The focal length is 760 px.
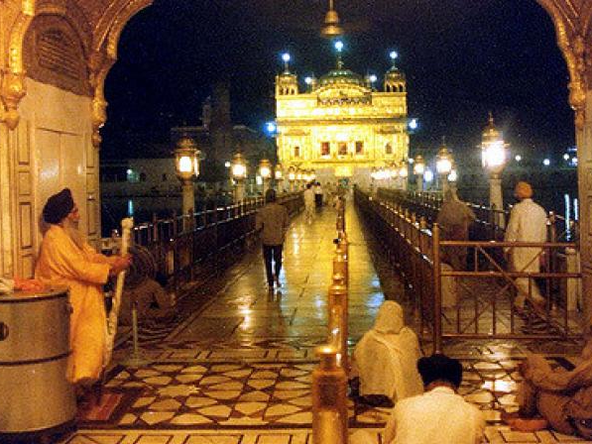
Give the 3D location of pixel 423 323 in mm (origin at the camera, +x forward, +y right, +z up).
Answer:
(9732, 1644, -1307)

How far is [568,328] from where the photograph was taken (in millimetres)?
9203

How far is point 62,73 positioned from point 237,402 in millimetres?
3928

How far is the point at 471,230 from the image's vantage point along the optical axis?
55.5 ft

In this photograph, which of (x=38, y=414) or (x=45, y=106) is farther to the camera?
(x=45, y=106)

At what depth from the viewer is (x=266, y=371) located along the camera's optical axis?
7.93m

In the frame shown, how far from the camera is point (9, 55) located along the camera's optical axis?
6331mm

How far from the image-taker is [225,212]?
19968 millimetres

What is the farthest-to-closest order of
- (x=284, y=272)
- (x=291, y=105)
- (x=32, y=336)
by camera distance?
(x=291, y=105), (x=284, y=272), (x=32, y=336)

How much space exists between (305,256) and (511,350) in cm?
1175

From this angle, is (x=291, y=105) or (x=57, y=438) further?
(x=291, y=105)

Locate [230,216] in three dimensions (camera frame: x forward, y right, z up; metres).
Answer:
(21.05, -1.79, 0.15)

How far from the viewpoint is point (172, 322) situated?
427 inches

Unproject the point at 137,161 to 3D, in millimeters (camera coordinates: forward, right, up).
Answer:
(65044, -13336, 5137)

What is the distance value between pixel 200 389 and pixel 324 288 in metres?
6.87

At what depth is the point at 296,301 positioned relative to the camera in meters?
12.5

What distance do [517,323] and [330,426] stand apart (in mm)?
6778

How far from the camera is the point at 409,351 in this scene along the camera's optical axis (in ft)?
20.6

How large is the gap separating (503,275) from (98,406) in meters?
4.36

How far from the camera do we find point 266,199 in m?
13.6

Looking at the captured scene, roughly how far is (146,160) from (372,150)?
77.6 ft

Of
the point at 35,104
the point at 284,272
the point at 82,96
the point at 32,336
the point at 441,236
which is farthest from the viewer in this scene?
the point at 284,272

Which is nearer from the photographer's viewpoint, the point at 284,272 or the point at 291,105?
the point at 284,272
